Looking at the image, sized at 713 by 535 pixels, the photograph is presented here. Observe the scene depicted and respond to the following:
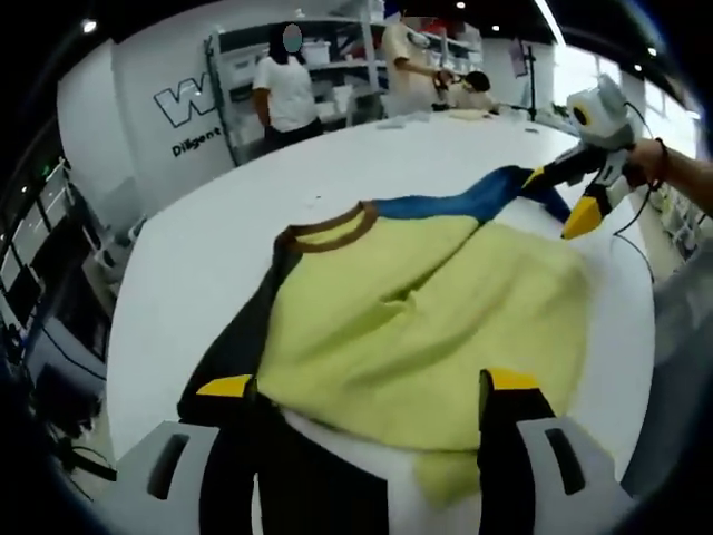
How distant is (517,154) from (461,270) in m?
0.591

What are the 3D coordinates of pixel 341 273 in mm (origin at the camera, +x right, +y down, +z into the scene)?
(-22, 7, 256)

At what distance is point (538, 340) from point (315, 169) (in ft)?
1.841

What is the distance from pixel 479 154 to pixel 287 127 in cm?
129.2

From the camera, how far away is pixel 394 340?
0.186 metres

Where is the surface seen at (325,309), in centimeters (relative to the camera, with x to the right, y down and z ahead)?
(-3.4, 4.0, 22.1)

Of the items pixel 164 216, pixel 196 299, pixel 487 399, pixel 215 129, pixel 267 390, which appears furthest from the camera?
pixel 215 129

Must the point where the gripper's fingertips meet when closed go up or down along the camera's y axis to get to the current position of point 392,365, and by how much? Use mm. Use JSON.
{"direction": "down", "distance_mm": 23}

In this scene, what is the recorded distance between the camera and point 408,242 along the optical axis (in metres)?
0.281

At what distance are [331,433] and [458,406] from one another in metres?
0.094

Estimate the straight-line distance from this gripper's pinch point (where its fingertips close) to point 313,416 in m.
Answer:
0.064

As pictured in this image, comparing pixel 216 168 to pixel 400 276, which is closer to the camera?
pixel 400 276

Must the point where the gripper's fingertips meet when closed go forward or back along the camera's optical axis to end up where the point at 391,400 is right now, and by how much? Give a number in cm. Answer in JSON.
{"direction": "forward", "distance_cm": 2.4}

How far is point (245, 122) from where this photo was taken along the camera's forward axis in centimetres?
151.6

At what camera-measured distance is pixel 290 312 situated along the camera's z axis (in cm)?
22.3

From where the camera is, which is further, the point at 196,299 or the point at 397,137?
the point at 397,137

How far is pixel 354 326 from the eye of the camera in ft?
0.642

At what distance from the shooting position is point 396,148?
23.82 inches

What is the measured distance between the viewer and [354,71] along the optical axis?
2.212 metres

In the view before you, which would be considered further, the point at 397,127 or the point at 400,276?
the point at 397,127

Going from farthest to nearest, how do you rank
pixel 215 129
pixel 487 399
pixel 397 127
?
pixel 215 129
pixel 397 127
pixel 487 399

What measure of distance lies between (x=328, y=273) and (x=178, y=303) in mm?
228

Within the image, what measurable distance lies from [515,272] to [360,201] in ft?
0.803

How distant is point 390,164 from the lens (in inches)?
19.93

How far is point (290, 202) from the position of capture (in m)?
0.424

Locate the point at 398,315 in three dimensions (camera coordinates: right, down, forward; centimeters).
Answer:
(3.2, 4.3, 20.5)

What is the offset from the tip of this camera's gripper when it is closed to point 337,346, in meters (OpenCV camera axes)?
(-0.018, 0.015, 0.063)
